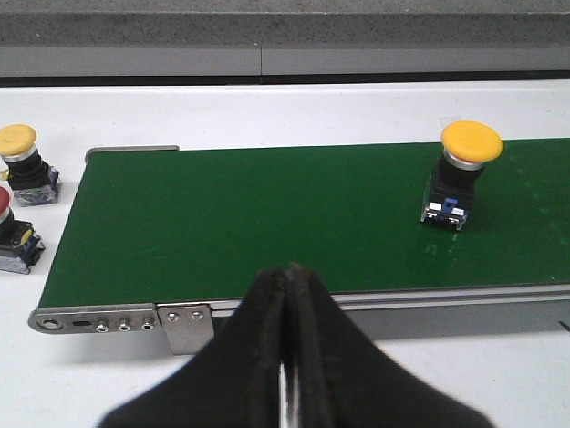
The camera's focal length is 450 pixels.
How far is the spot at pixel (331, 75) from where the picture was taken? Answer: Approximately 22.8 inches.
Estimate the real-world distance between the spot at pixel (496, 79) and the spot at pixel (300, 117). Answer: Approximately 10.9 inches.
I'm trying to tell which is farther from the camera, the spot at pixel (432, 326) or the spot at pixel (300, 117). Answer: The spot at pixel (300, 117).
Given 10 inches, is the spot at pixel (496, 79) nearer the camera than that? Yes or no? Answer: No.
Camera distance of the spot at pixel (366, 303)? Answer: Approximately 12.1 inches.
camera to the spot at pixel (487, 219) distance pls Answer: Approximately 13.5 inches.
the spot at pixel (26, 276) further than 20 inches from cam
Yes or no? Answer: No.
